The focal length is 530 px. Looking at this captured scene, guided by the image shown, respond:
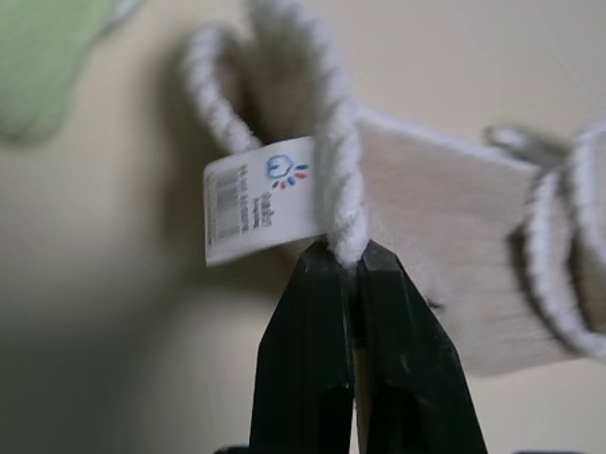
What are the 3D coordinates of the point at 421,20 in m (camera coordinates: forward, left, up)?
(0.297, -0.068, 0.118)

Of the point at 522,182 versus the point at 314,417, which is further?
the point at 522,182

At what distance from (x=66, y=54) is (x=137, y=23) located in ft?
0.154

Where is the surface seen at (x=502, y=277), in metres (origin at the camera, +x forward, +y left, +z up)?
(0.236, -0.088, -0.022)

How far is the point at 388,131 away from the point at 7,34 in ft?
0.489

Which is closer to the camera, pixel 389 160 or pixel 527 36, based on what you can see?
pixel 389 160

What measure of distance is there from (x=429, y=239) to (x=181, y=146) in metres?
0.107

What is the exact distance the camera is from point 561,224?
28.1 cm

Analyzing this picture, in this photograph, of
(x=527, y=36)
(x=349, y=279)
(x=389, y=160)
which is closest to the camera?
(x=349, y=279)

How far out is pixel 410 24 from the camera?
0.951 feet

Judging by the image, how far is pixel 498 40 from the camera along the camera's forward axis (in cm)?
35.1

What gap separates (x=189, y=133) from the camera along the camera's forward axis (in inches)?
7.25

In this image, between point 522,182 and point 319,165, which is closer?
point 319,165

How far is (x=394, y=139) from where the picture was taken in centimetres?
23.0

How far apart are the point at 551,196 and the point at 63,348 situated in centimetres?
24.0

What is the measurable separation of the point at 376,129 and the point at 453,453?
0.167 m

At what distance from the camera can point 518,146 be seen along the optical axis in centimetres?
31.6

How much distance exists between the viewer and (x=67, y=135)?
15.7 centimetres

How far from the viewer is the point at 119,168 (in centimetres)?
16.6

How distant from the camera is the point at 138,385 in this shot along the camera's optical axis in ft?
0.510

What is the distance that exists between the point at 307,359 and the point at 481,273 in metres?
0.164

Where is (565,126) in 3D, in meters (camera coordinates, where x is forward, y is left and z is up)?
(0.384, -0.191, 0.074)

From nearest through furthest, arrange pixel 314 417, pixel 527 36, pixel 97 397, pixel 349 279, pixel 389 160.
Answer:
pixel 314 417 < pixel 349 279 < pixel 97 397 < pixel 389 160 < pixel 527 36
